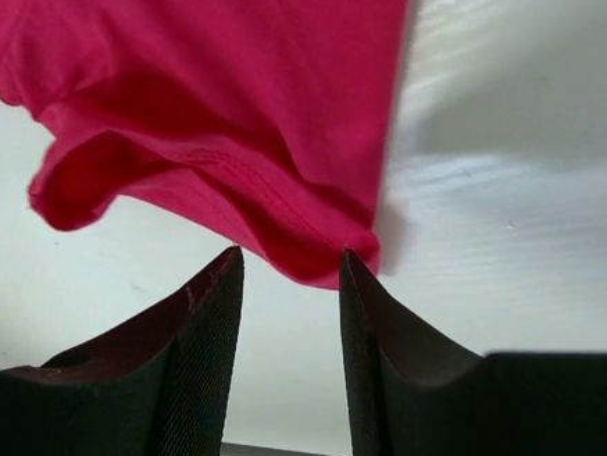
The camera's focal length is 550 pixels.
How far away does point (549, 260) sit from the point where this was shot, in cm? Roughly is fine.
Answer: approximately 16 cm
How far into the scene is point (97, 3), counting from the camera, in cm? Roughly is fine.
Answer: approximately 18 cm
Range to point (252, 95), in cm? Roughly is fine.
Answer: approximately 17 cm
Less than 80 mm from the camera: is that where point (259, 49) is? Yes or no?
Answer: no
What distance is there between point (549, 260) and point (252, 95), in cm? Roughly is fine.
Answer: approximately 10 cm
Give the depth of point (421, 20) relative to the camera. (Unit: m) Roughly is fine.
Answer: approximately 0.13 m
